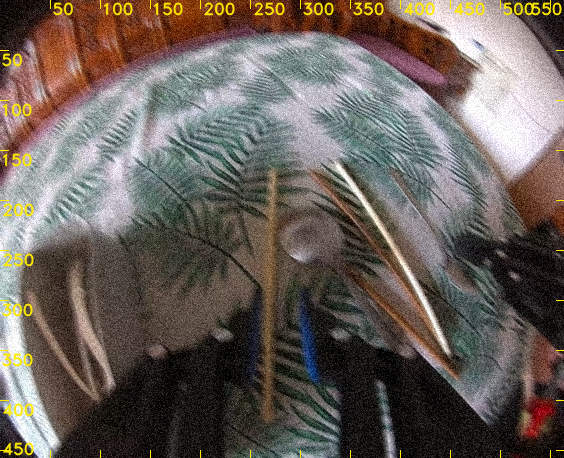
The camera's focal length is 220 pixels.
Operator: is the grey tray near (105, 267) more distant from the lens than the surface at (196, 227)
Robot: No
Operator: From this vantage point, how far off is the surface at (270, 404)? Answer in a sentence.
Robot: The camera sees the surface at (270, 404) at a depth of 11.4 cm.
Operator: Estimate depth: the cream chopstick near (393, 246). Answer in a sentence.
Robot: The cream chopstick near (393, 246) is at a depth of 15.5 cm.
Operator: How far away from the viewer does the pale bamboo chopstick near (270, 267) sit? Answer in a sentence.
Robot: In camera coordinates, the pale bamboo chopstick near (270, 267) has a depth of 14.8 cm.
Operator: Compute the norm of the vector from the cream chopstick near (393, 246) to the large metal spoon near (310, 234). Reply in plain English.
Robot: Straight-line distance, the cream chopstick near (393, 246) to the large metal spoon near (310, 234): 6.8 cm.
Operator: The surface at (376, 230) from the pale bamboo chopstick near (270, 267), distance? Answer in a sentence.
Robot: A straight line from the surface at (376, 230) to the pale bamboo chopstick near (270, 267) would be 9.0 cm long.
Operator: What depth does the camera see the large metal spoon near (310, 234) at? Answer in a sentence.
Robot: The camera's distance to the large metal spoon near (310, 234) comes out to 15.2 cm.
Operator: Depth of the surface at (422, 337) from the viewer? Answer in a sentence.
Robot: In this image, the depth of the surface at (422, 337) is roughly 13.0 cm.
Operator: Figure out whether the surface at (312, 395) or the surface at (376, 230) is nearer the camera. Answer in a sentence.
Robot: Comparing the surface at (376, 230) and the surface at (312, 395), the smaller distance from the camera belongs to the surface at (312, 395).
